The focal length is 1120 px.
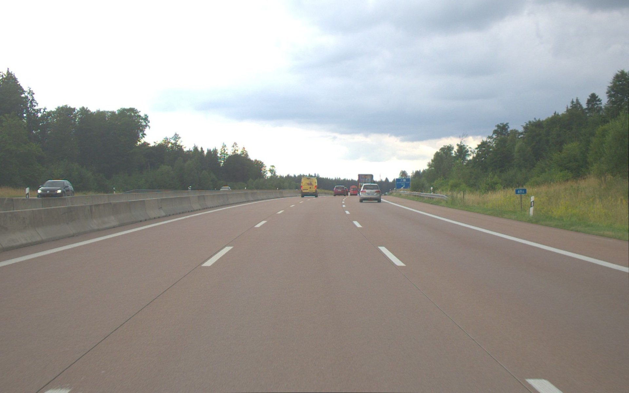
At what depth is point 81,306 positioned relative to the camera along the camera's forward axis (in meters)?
13.5

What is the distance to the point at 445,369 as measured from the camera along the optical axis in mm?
9092

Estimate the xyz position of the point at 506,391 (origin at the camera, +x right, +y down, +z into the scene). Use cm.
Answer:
(143, 145, 823)

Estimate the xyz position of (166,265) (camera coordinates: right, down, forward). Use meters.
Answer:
(-2.59, 1.29, 19.91)

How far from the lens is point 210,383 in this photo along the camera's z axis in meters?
8.43

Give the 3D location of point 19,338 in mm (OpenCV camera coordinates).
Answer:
(-2793, 1387, 10714)

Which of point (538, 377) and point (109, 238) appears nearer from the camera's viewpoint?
point (538, 377)

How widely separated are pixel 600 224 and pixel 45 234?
1920 centimetres

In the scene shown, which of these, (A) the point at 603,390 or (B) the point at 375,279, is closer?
(A) the point at 603,390

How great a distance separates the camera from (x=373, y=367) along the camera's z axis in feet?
30.3

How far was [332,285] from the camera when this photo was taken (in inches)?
647

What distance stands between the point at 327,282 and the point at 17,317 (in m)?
5.71

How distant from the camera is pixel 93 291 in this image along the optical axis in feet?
49.4

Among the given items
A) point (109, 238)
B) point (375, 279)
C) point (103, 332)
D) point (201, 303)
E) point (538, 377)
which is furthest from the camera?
point (109, 238)

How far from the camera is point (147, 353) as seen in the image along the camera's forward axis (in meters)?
9.80

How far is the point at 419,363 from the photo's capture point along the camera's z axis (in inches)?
375

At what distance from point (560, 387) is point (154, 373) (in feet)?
10.3

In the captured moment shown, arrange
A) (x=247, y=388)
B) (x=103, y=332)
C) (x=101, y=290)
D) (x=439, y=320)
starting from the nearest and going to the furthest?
(x=247, y=388)
(x=103, y=332)
(x=439, y=320)
(x=101, y=290)

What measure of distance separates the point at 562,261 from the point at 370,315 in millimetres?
9908

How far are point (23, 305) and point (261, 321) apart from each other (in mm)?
3294

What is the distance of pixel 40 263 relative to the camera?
20045 millimetres

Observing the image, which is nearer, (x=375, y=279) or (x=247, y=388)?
(x=247, y=388)

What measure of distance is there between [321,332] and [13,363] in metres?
3.26
